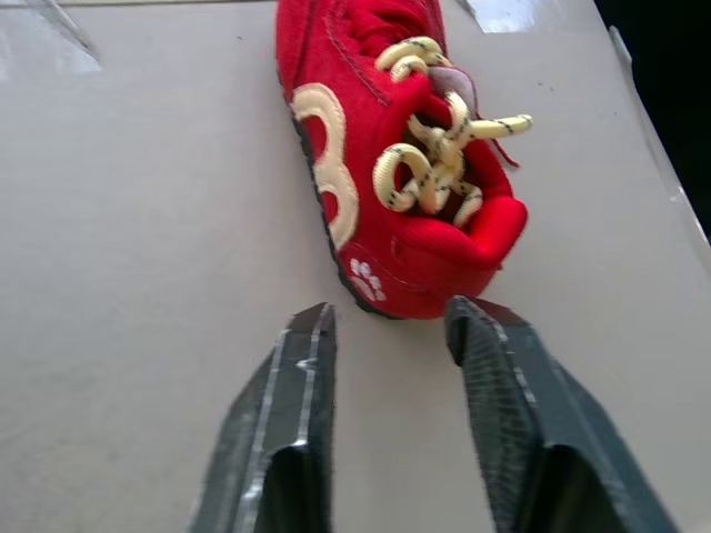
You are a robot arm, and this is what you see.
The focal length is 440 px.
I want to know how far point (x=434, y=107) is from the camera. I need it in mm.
119

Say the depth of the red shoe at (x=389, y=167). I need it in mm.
109

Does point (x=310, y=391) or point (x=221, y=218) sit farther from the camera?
point (x=221, y=218)

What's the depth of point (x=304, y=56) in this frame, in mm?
141

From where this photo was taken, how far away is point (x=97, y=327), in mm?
130

